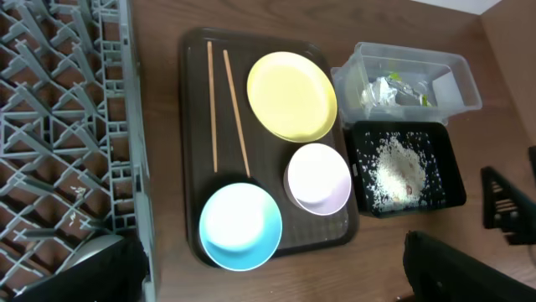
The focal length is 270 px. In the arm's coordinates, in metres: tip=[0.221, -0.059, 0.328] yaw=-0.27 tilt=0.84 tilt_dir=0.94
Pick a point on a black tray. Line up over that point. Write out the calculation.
Black tray: pixel (313, 231)
Going straight down, the gripper lands at: (182, 241)
Error right in the image ≈ 0.217 m
Error up in the image ≈ 0.018 m
Image right, in the arm's axes = (cos(yaw), sin(yaw)) = (cos(-0.27), sin(-0.27)) = (0.964, -0.267)
Image up, in the arm's axes = (-sin(yaw), cos(yaw)) = (0.267, 0.964)
Move = error right * image right + error up * image up = 0.217 * (0.964, -0.267) + 0.018 * (0.267, 0.964) = (0.214, -0.041) m
New position = tip + move = (0.221, -0.059) + (0.214, -0.041) = (0.435, -0.100) m
Distance to move = sqrt(0.214^2 + (-0.041)^2) = 0.218 m
Lined up before moving (within 0.02 m)? 0.218 >= 0.02, so no
